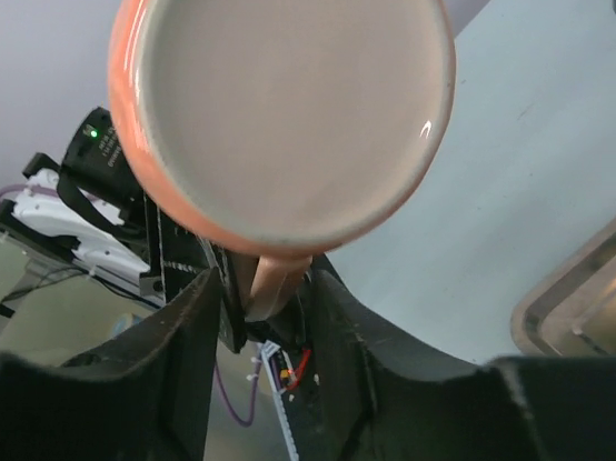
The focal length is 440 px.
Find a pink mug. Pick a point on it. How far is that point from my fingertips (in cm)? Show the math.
Where the fingertips would meet: pixel (264, 277), depth ≈ 14.9 cm
Pink mug: pixel (281, 87), depth ≈ 9.2 cm
Forward = object depth − fingertip depth = 9.2 − 14.9 = -5.7 cm
Right of the fingertips ≈ 0.4 cm
Down from the fingertips ≈ -4.7 cm
Straight-line distance = √(forward² + right² + down²) = √((-5.7)² + 0.4² + (-4.7)²) = 7.4 cm
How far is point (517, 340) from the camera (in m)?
0.38
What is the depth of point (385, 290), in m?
0.55
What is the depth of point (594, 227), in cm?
39.4
